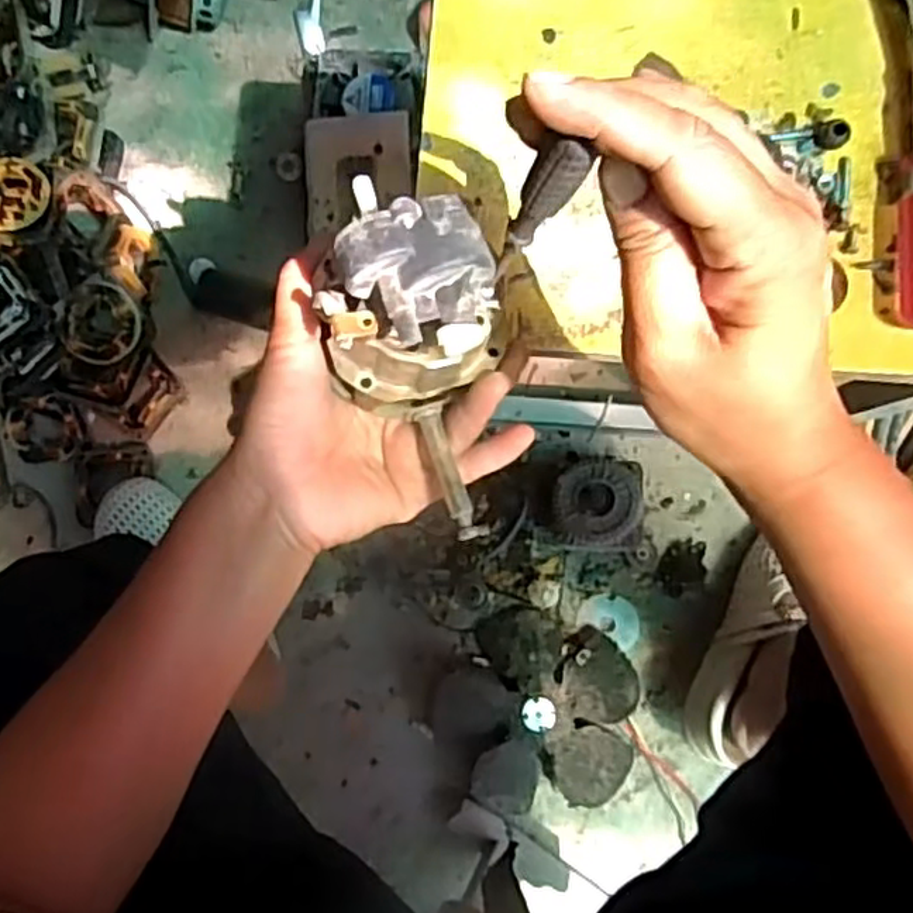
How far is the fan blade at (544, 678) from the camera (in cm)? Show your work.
Opposite edges: (438, 683), (627, 777)
True size ≈ 20.4 cm
Size in the image = √((627 - 438)² + (777 - 683)²) = 211 px
Focal length ≈ 850 px
Distance = focal length × true size / size in the image = 850 × 20.4 / 211 = 82.2 cm
